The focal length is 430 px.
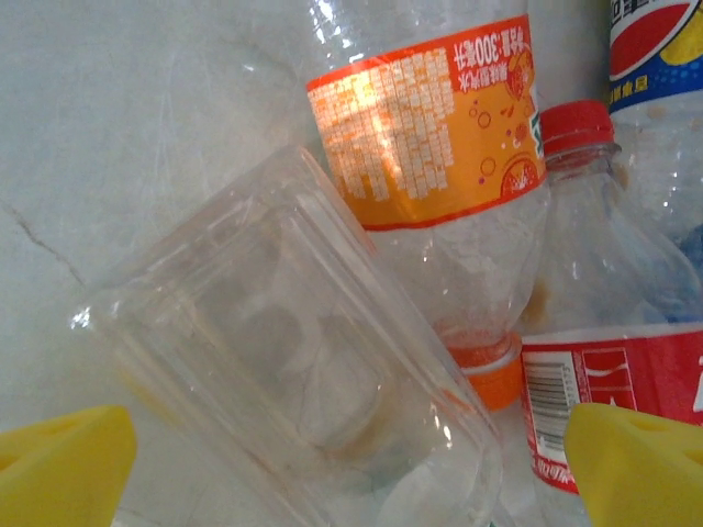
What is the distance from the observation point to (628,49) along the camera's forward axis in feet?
0.509

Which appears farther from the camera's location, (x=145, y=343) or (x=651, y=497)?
(x=145, y=343)

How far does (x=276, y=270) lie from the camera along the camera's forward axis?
0.138m

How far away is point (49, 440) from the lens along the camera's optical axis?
2.88 inches

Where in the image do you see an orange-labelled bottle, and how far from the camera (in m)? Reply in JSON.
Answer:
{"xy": [428, 144], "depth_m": 0.100}

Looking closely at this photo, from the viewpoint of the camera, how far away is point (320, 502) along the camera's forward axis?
149mm

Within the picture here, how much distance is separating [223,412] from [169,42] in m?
0.111

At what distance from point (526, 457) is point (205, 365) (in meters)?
0.141

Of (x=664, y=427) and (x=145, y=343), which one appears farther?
(x=145, y=343)

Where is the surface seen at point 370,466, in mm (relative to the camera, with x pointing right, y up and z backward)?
(9, -73, -155)

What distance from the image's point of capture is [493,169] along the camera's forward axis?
0.104 m

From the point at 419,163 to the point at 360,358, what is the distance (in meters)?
0.076

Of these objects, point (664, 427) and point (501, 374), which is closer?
point (664, 427)

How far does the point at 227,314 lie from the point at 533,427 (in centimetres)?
10.9

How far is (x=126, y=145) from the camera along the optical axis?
11.9cm

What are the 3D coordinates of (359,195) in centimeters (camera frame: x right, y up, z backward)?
(0.4, 1.8, -11.3)

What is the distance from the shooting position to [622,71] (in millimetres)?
159

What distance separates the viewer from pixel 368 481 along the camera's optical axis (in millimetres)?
156
